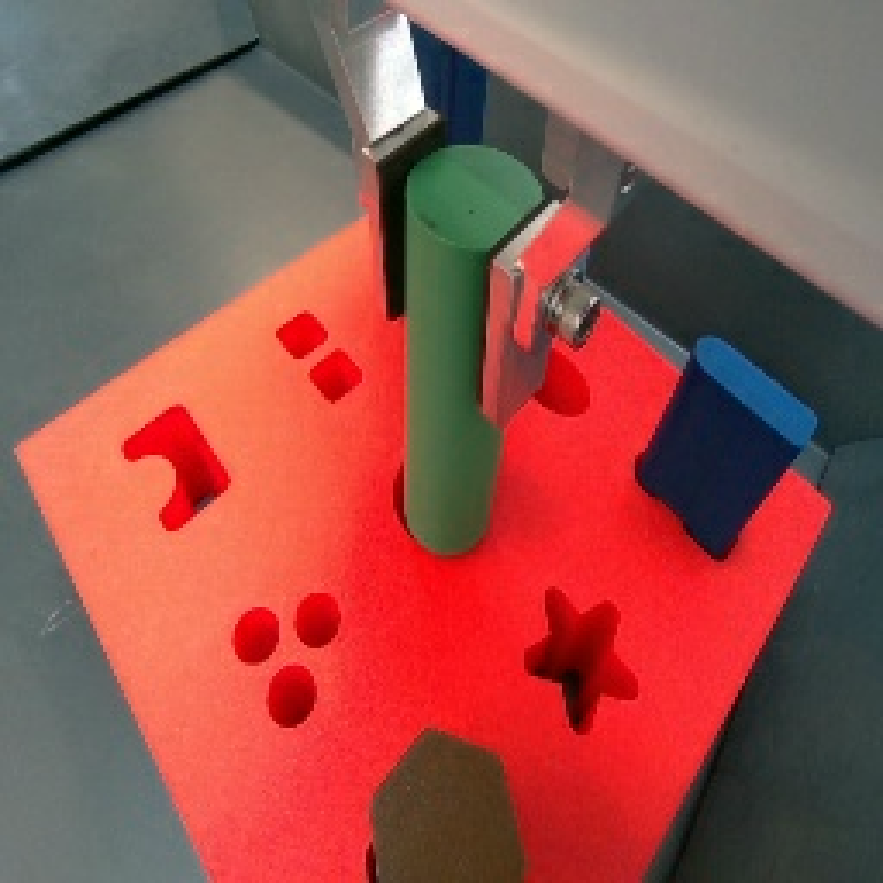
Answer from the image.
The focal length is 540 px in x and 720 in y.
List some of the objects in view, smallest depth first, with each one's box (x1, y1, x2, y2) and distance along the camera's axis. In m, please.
blue block: [635, 338, 817, 559], 0.176 m
red shape sorting board: [17, 224, 828, 883], 0.183 m
blue block: [414, 24, 486, 145], 0.202 m

